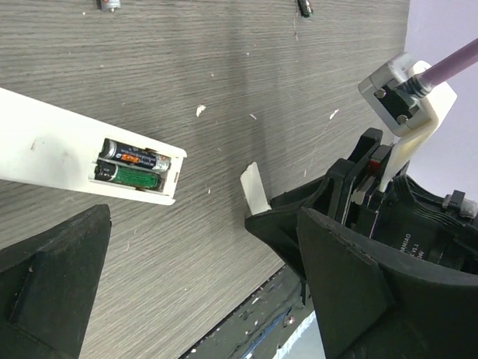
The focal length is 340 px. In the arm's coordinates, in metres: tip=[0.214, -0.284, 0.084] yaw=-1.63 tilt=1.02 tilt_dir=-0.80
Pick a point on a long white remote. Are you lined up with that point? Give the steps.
Long white remote: pixel (20, 137)
Where the gripper would land, going straight down: (133, 195)
Error right in the image ≈ -0.054 m
Error up in the image ≈ 0.035 m
Image right, in the arm's axes = (cos(yaw), sin(yaw)) = (cos(-1.63), sin(-1.63)) = (-0.059, -0.998)
Image up, in the arm's axes = (-sin(yaw), cos(yaw)) = (0.998, -0.059)
Move = error right * image right + error up * image up = -0.054 * (-0.059, -0.998) + 0.035 * (0.998, -0.059) = (0.038, 0.052) m
New position = tip + move = (0.214, -0.284) + (0.038, 0.052) = (0.252, -0.232) m
Distance to move = sqrt(0.038^2 + 0.052^2) = 0.064 m
Lined up (within 0.02 m)? 0.064 >= 0.02, so no
